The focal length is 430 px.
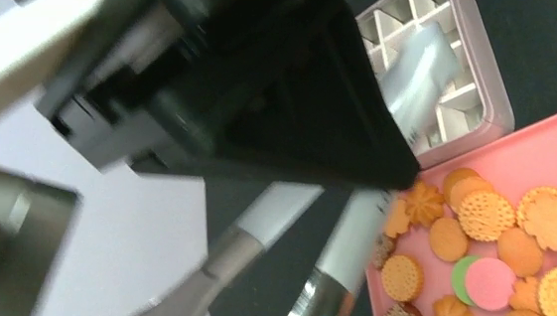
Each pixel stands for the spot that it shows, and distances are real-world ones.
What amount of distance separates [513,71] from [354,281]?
1.075 ft

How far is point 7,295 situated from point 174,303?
0.131 metres

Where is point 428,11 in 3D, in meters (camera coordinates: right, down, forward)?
(0.152, -0.149, 0.419)

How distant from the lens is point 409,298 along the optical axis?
0.416 metres

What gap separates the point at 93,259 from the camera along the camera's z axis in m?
0.683

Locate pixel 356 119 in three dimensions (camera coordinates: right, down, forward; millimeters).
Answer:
(23, -11, 126)

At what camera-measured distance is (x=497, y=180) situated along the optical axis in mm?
370

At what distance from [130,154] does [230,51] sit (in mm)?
42

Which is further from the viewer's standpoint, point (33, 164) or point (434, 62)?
point (33, 164)

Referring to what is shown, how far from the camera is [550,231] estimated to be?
1.015ft

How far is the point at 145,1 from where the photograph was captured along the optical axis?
0.239 ft

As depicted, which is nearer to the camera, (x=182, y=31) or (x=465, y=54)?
(x=182, y=31)

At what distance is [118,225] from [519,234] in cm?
59.3

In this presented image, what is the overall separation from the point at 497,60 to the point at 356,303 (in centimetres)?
30.2

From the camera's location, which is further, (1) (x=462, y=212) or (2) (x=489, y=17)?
(2) (x=489, y=17)

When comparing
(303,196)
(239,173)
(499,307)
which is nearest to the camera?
(239,173)

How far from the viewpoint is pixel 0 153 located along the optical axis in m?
0.655

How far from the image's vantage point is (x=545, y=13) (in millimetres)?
358

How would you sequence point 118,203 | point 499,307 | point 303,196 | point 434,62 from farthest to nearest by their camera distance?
point 118,203 → point 499,307 → point 303,196 → point 434,62

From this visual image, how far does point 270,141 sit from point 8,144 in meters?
0.675

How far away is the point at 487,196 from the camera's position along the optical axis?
0.350 metres

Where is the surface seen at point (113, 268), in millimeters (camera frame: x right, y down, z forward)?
(-246, 167, 695)

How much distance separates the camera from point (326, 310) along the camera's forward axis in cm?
13.2
